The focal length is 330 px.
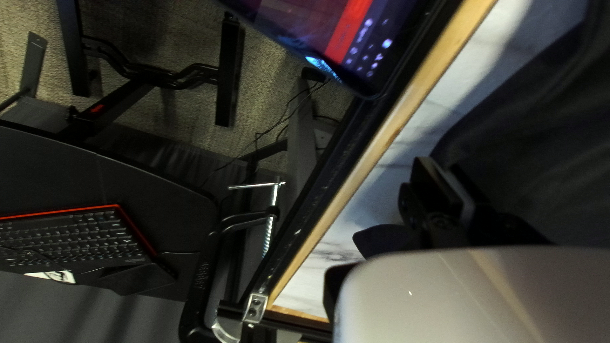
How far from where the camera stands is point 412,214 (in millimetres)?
134

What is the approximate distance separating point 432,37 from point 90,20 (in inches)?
46.03

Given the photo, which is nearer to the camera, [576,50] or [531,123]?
[576,50]

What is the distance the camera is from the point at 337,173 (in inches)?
9.79

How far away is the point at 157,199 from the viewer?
531 millimetres

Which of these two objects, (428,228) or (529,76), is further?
(529,76)

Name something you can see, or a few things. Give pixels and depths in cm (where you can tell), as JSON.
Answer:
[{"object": "keyboard", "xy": [69, 238], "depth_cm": 58.1}, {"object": "screen", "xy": [355, 38], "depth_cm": 17.9}, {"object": "clamp", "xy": [272, 216]}, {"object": "shirt", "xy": [540, 134], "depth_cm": 20.7}]

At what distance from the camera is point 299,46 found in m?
0.19

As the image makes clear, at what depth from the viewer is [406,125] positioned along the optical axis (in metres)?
0.21

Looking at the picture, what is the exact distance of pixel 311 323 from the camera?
0.40 m

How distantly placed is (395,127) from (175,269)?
0.57 metres

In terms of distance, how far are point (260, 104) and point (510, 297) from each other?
1137 mm

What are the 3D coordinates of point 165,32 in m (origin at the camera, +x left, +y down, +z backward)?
(0.402, -0.436, -1.032)

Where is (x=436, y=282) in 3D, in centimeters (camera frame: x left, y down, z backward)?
(-3.0, 2.3, -7.2)

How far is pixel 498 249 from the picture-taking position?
0.266ft

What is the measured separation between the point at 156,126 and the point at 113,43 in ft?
0.99

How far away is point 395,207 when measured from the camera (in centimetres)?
26.2

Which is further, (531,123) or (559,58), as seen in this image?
(531,123)
